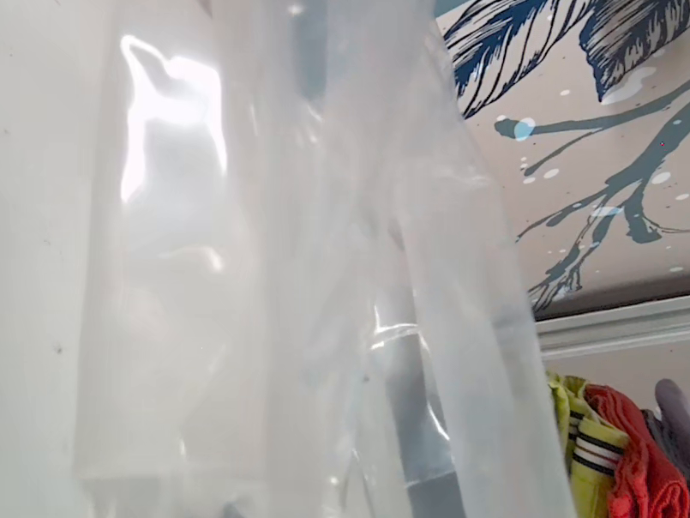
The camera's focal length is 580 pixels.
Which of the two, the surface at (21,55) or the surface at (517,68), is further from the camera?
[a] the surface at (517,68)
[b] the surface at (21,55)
[a] the surface at (517,68)
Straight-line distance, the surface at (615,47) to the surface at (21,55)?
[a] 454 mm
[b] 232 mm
[a] 454 mm
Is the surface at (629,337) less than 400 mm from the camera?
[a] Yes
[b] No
[b] No
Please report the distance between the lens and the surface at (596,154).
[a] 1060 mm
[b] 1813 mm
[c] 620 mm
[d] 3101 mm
[c] 620 mm
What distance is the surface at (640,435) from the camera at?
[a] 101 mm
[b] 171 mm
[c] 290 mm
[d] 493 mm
[d] 493 mm
